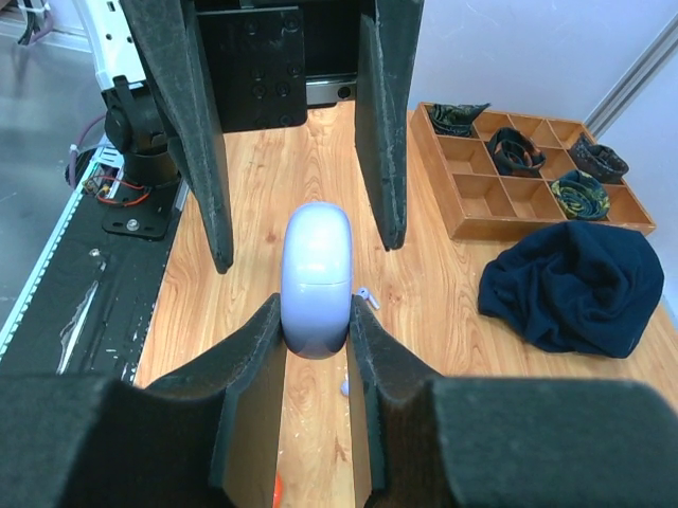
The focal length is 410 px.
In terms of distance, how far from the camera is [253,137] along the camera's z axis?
0.634 metres

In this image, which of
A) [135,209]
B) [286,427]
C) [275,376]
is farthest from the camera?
[135,209]

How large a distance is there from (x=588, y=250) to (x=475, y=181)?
202 millimetres

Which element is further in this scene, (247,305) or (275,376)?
(247,305)

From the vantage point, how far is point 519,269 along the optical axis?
53.9 cm

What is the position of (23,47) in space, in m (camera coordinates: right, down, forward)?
(-0.485, -0.318, 0.634)

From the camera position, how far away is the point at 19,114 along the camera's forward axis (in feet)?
1.808

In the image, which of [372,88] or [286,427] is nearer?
[372,88]

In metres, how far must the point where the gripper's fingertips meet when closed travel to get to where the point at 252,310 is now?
0.329

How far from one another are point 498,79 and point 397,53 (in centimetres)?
73.6

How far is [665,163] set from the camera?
67.5 cm

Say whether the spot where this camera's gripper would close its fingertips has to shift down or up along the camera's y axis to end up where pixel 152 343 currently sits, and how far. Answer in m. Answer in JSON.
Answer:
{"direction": "down", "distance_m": 0.074}

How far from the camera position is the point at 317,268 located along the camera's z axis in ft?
0.363

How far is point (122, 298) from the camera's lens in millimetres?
436

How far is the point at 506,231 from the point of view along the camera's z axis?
0.598 metres

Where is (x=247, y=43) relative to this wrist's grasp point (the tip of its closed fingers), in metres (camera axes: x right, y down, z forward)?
(-0.026, -0.097, 0.003)

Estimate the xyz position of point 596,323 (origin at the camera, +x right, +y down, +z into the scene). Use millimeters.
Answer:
(304, 84, 476)

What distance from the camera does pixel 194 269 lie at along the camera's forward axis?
478mm

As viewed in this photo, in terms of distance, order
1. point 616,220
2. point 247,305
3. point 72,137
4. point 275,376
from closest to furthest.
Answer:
point 275,376 → point 247,305 → point 72,137 → point 616,220

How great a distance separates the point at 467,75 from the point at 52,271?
71.7 cm

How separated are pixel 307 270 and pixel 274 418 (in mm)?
42

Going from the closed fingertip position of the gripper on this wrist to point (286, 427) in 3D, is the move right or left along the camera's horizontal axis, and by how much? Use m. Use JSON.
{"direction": "left", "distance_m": 0.042}

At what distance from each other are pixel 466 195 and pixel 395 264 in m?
0.195

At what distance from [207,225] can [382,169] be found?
0.185 feet

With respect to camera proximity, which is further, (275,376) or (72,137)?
(72,137)

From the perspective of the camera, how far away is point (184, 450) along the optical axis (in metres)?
0.053

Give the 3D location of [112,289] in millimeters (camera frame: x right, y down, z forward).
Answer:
(-239, 41, 439)
